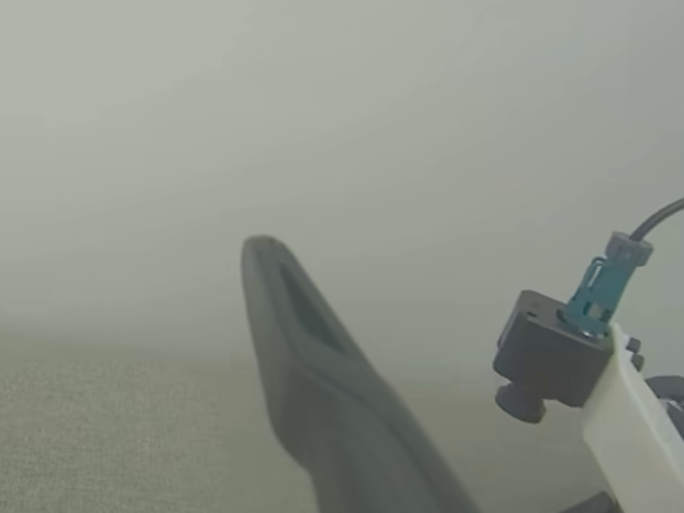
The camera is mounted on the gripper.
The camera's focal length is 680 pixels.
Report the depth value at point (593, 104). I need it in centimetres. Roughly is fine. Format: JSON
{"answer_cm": 62}
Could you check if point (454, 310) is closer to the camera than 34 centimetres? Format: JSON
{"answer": false}
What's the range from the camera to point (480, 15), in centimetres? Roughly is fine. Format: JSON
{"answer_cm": 57}
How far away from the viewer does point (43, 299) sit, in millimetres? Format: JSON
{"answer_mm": 577}
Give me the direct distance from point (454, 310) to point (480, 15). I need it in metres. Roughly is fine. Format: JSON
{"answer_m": 0.26}
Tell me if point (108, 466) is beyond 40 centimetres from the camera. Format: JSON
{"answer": false}
